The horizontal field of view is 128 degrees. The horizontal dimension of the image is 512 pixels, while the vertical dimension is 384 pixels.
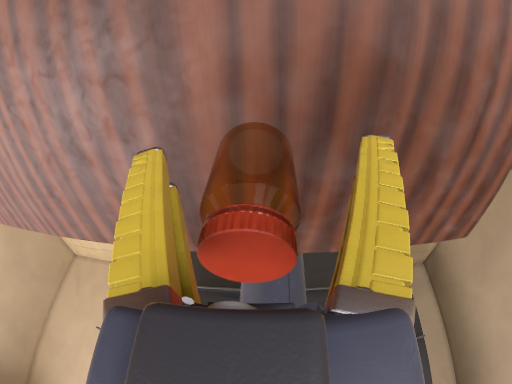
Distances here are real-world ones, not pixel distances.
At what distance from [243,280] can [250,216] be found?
0.057 m

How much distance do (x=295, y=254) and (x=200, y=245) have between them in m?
0.054

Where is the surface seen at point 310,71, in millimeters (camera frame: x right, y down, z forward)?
(45, -100, 168)

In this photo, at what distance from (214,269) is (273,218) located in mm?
55

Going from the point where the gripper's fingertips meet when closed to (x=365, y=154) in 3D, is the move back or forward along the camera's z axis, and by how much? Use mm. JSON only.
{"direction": "back", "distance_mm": 38}

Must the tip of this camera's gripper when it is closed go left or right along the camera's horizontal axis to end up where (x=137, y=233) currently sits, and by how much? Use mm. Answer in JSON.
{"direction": "left", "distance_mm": 50}

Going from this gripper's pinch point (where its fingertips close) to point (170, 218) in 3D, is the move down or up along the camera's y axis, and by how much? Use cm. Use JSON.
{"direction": "down", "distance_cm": 2.9}

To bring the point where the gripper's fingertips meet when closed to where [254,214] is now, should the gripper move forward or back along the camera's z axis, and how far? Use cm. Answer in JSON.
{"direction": "back", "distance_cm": 2.4}

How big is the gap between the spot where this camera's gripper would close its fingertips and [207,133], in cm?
9.2

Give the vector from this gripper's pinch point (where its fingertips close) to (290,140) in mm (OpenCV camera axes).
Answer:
(29, -32, 68)

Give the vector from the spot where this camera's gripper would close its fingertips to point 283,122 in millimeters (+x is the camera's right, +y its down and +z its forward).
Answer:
(21, -47, 56)

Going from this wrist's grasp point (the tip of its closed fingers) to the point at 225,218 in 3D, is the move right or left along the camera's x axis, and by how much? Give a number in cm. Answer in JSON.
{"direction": "left", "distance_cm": 2.1}

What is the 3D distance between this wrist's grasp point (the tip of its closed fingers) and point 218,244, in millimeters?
57

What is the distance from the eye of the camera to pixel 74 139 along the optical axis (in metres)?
0.215

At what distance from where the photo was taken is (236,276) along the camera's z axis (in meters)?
0.148

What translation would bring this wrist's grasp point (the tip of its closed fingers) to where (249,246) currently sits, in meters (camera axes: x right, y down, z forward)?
(-0.008, 0.047, -0.023)

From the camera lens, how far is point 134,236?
0.079 metres

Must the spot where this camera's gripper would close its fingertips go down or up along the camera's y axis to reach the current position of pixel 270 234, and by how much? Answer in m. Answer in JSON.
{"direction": "down", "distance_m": 0.038}

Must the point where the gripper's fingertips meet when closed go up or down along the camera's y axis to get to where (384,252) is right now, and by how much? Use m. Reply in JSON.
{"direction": "down", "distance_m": 0.036}

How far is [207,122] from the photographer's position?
0.204m
